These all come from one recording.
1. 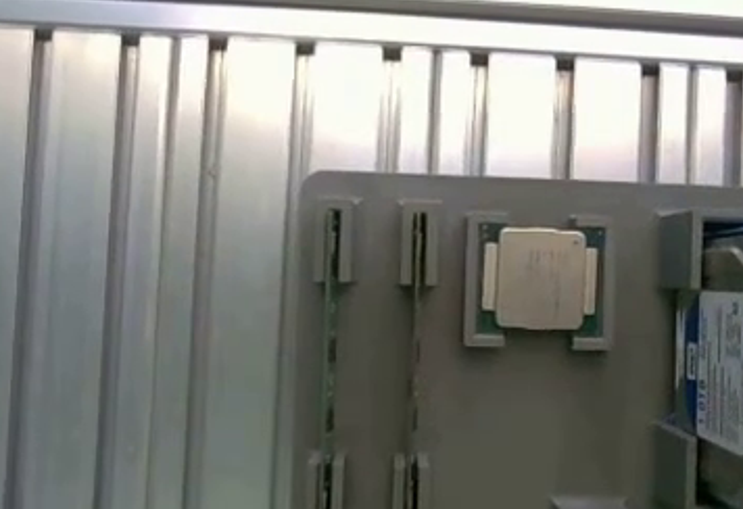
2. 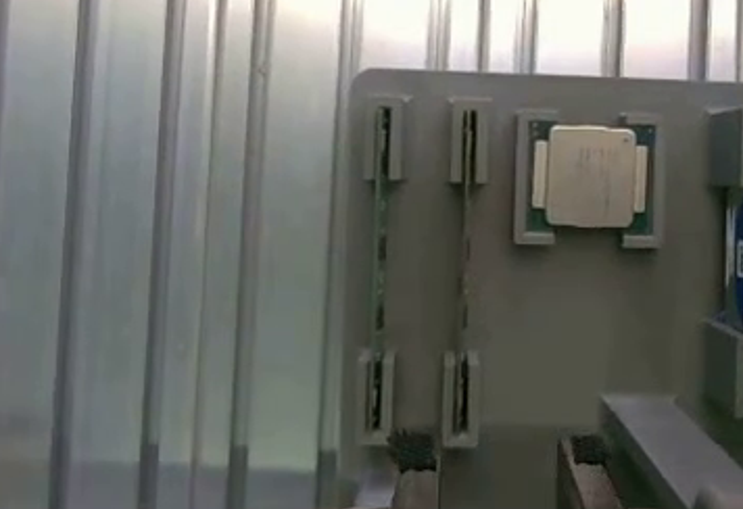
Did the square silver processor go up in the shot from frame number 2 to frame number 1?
No.

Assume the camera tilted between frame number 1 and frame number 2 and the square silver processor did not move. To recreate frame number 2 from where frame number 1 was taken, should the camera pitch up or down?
Down.

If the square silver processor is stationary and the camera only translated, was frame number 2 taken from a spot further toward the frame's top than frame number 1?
No.

